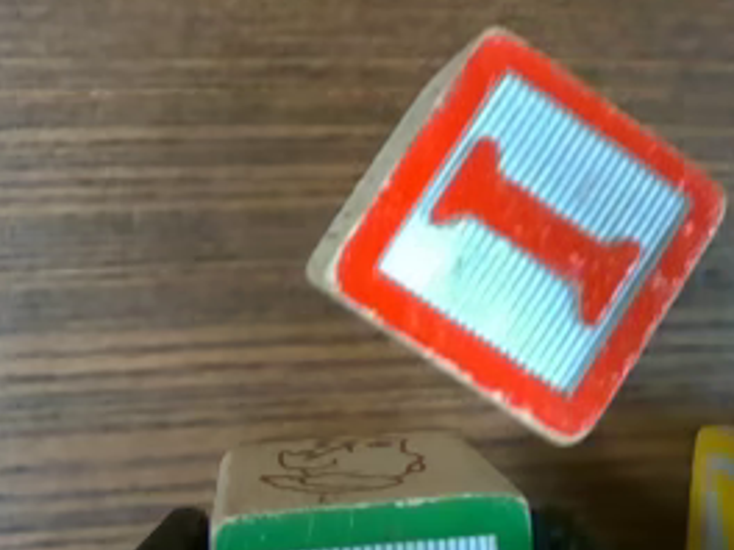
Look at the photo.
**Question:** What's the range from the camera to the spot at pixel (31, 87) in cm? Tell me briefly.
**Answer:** About 11.1 cm from the camera.

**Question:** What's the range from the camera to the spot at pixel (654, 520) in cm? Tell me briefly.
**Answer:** About 12.0 cm from the camera.

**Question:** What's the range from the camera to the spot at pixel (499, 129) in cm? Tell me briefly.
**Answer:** About 8.5 cm from the camera.

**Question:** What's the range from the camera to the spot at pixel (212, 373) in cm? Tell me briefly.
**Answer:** About 11.3 cm from the camera.

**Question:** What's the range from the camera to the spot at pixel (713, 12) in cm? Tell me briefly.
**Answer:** About 12.0 cm from the camera.

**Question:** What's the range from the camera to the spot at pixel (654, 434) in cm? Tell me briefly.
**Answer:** About 12.0 cm from the camera.

